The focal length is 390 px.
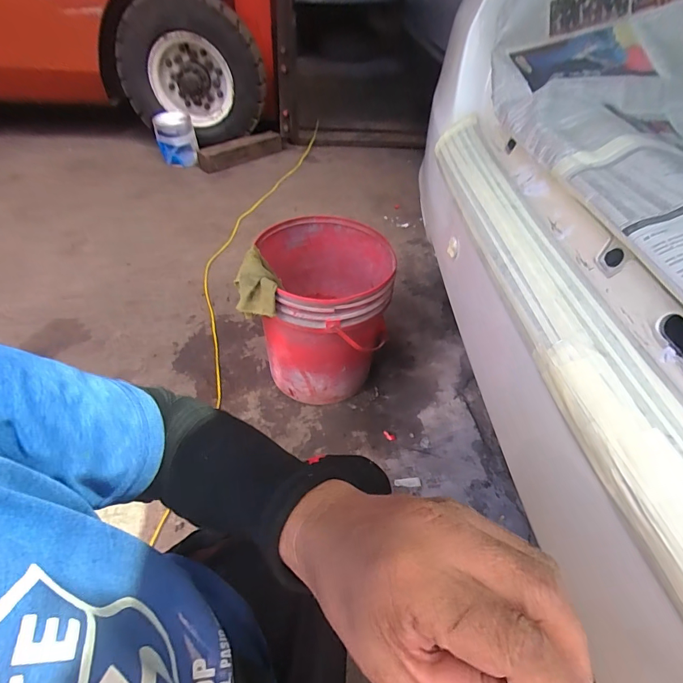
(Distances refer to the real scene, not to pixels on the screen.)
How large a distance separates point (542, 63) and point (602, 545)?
0.652 metres

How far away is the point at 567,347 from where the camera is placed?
288 millimetres

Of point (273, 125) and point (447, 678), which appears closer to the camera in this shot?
point (447, 678)

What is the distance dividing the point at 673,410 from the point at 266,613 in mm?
453

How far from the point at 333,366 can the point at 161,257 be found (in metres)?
0.954

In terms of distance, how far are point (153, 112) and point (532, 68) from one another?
82.94 inches

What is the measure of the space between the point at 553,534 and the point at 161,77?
245.6 cm

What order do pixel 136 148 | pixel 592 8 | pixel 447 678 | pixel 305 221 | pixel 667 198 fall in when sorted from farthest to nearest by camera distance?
pixel 136 148 → pixel 305 221 → pixel 592 8 → pixel 667 198 → pixel 447 678

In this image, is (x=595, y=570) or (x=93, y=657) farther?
(x=595, y=570)

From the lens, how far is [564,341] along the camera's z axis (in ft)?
0.958

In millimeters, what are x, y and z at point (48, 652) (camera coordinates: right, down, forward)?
(-127, 135, 171)

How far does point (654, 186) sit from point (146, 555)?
0.469 meters

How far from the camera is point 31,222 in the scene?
1540mm

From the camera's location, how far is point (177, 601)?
28.9 centimetres

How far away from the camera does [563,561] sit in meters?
0.570

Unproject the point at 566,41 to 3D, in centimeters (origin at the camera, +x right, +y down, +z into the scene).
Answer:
(28.9, -38.7, 50.8)

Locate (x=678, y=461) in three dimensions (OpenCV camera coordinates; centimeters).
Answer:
(19.0, 6.8, 22.3)

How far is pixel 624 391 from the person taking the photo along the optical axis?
25.3 centimetres

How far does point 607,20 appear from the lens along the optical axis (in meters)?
0.503

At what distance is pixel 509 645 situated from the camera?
5.08 inches

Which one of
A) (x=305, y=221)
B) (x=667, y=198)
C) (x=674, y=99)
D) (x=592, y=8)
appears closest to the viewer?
(x=667, y=198)

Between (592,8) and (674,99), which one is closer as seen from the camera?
(674,99)

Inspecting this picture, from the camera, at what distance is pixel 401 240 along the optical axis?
5.361 ft
